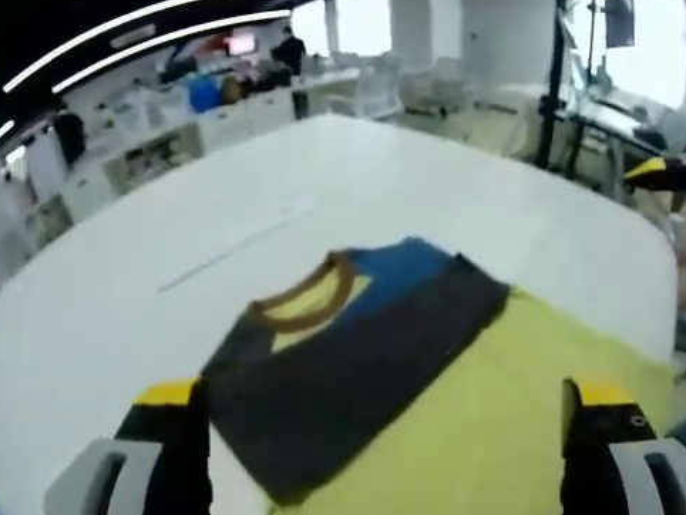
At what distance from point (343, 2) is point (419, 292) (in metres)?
6.492

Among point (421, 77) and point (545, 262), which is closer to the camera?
point (545, 262)

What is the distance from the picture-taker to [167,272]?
16.88 inches

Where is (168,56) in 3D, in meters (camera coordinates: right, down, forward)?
(-3.650, -3.901, 4.259)

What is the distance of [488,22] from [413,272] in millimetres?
4925

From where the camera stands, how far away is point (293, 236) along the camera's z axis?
45.2cm

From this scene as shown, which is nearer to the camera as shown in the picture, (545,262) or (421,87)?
(545,262)

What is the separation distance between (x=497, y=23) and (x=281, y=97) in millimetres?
3583

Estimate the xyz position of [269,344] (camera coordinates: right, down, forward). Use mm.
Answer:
(-77, 90, 298)

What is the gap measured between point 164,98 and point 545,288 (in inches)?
97.35

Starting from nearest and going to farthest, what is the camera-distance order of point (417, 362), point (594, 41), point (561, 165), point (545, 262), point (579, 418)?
point (579, 418), point (417, 362), point (545, 262), point (594, 41), point (561, 165)

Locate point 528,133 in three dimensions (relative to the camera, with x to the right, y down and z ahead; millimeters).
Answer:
(1532, -1063, 2034)

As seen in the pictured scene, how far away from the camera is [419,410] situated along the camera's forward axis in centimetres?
22.5

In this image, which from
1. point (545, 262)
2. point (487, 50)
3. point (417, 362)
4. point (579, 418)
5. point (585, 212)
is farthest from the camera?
point (487, 50)

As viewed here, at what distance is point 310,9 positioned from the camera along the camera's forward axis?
187.26 inches

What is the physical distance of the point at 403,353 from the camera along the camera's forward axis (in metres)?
0.269

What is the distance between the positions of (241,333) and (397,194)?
0.348m

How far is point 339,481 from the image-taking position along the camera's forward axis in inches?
7.33

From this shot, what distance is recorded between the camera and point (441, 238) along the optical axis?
404 mm

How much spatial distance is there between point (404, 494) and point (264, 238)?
391 mm

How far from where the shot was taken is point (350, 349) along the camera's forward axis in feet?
0.924

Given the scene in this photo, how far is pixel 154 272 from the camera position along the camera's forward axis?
1.421ft

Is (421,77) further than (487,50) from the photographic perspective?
No
